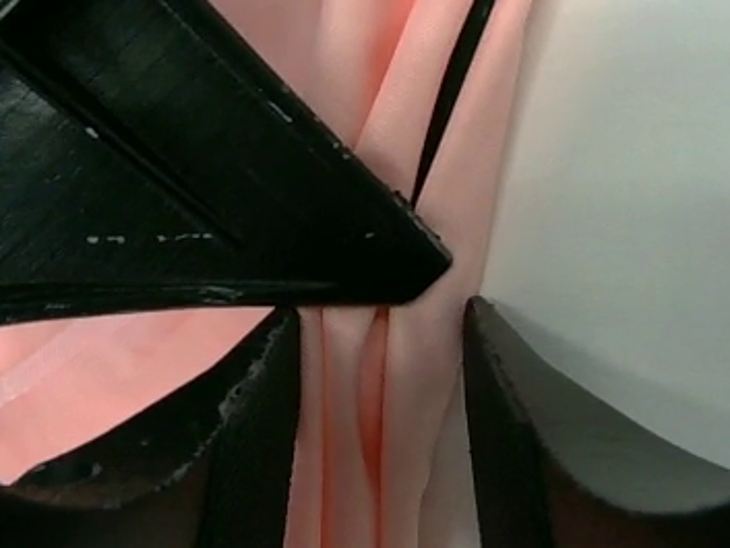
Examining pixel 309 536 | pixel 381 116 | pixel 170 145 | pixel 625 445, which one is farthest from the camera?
pixel 309 536

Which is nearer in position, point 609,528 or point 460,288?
point 609,528

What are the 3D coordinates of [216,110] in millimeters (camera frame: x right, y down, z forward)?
(-22, -25, 122)

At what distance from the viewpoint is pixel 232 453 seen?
86 mm

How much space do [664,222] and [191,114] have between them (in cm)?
7.6

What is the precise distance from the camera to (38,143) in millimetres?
114

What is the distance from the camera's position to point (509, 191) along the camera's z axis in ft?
0.48

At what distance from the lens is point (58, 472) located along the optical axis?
0.254ft

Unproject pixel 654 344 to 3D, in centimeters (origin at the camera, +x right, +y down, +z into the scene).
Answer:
(4.7, 1.1, 13.2)

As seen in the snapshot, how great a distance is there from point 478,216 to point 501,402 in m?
0.05

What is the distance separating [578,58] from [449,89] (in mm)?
23

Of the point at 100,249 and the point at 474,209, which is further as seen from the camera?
the point at 474,209

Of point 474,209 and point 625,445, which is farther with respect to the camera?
point 474,209

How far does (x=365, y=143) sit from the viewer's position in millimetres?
147

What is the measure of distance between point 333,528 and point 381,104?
88 millimetres

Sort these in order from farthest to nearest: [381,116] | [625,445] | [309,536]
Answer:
[309,536], [381,116], [625,445]

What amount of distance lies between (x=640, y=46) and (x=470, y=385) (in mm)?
65

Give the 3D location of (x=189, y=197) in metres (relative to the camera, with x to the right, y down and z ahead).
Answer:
(-0.027, -0.012, 0.126)

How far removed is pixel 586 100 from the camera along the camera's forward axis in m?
0.14

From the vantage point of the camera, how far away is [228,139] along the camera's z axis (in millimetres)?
124

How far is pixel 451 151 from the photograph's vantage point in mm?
144

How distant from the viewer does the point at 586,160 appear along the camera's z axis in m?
0.14

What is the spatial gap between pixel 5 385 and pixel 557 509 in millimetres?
222
